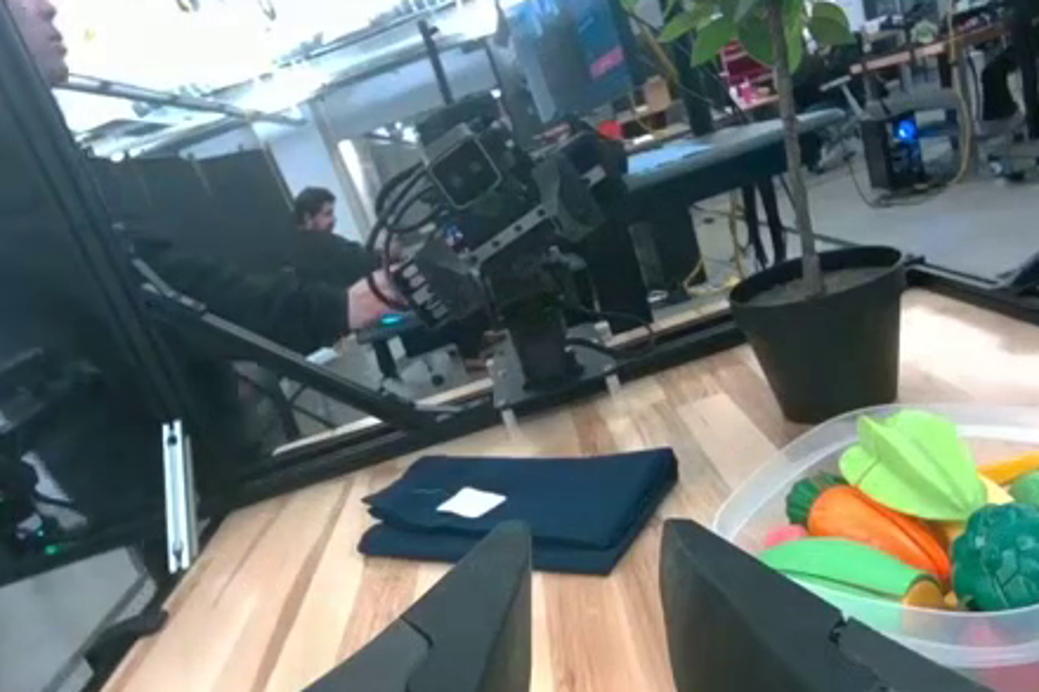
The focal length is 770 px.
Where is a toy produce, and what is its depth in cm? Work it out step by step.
Position in the image: (1023, 551)
Edges: (1018, 503), (1029, 606)
Size in pixels = sqrt((1029 - 1018)**2 + (606 - 503)**2) = 104 px
Actual size ~ 3.8 cm
Depth = focal length * actual size / size in pixels = 770 * 3.8 / 104 = 28.1 cm
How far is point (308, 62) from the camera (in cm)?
441.3
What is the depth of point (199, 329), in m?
0.748
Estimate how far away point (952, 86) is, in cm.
490.3
